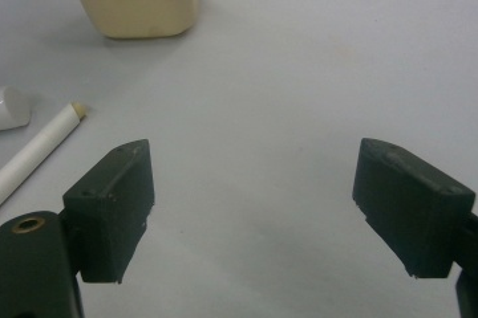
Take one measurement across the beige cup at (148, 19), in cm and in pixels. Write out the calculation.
Real size ≈ 7.8 cm
Edge pixels: (90, 19), (195, 19)
Size in the image = 195 − 90 = 105 px
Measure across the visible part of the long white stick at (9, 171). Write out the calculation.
Real size ≈ 1.2 cm
Edge pixels: (4, 166), (20, 182)
Size in the image = √((20 − 4)² + (182 − 166)²) = 23 px
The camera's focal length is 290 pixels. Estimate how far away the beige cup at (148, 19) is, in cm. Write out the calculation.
Distance = focal length × real size ÷ size in the image = 290 × 7.8 ÷ 105 = 21.5 cm
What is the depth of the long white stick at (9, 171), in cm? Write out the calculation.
Distance = focal length × real size ÷ size in the image = 290 × 1.2 ÷ 23 = 15.1 cm
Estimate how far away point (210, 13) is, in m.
0.25
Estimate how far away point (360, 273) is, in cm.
13.5
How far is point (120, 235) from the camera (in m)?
0.07
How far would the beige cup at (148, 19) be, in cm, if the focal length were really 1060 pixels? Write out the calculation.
Distance = focal length × real size ÷ size in the image = 1060 × 7.8 ÷ 105 = 78.7 cm
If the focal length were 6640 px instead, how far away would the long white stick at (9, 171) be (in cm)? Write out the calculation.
Distance = focal length × real size ÷ size in the image = 6640 × 1.2 ÷ 23 = 346.4 cm
